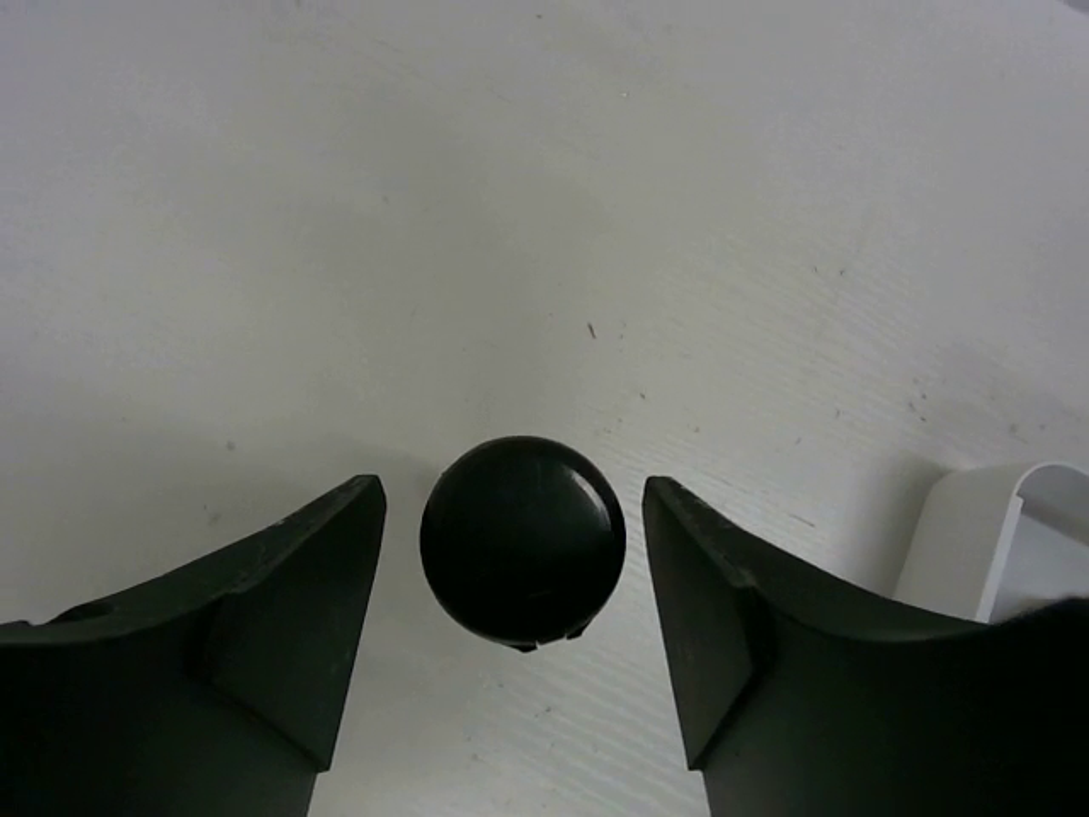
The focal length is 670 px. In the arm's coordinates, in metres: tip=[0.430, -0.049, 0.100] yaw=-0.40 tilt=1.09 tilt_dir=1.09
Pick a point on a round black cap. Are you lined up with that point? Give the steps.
Round black cap: at (523, 542)
Spot straight below the gripper: (511, 491)
Error right in the picture ≈ -0.001 m
Error up in the picture ≈ -0.011 m
Picture right, in the arm's axes = (cos(yaw), sin(yaw)) = (cos(-0.40), sin(-0.40)) = (0.921, -0.389)
Picture up, in the arm's axes = (-sin(yaw), cos(yaw)) = (0.389, 0.921)
Move = error right × picture right + error up × picture up = -0.001 × (0.921, -0.389) + (-0.011) × (0.389, 0.921) = (-0.005, -0.010) m
Target = tip + move = (0.430, -0.049) + (-0.005, -0.010) = (0.425, -0.059) m
Distance to move = √((-0.005)² + (-0.010)²) = 0.011 m
Lined up (within 0.02 m)? 0.011 < 0.02, so yes
